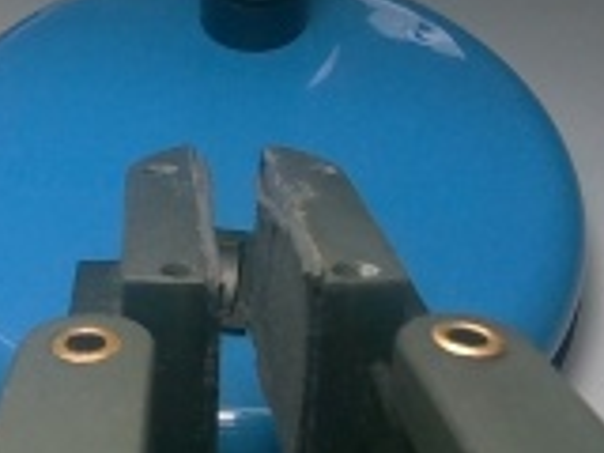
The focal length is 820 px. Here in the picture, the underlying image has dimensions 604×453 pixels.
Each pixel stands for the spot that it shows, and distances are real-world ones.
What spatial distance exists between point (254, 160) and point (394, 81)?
3.9 cm

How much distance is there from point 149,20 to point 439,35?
0.219 ft

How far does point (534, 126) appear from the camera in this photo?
0.18 metres

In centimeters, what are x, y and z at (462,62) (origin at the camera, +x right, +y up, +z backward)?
(3.4, 3.6, -18.8)

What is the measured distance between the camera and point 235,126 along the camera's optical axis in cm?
16.9

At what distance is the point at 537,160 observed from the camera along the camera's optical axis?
17.1cm

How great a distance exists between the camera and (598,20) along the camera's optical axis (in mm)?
246

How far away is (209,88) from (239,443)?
8.0 cm

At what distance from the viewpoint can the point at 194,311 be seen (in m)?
0.08

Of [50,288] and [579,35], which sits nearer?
[50,288]

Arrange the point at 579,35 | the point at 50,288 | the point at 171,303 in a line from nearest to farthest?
1. the point at 171,303
2. the point at 50,288
3. the point at 579,35

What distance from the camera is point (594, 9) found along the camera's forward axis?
0.25 m

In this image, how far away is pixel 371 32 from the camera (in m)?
0.19

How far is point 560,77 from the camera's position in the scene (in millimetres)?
228

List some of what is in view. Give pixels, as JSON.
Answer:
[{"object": "small switch", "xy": [232, 281]}]

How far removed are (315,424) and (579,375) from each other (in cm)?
10.3

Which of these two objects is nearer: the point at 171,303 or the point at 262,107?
the point at 171,303

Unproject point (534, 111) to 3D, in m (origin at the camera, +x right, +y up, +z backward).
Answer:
(0.047, 0.024, -0.181)
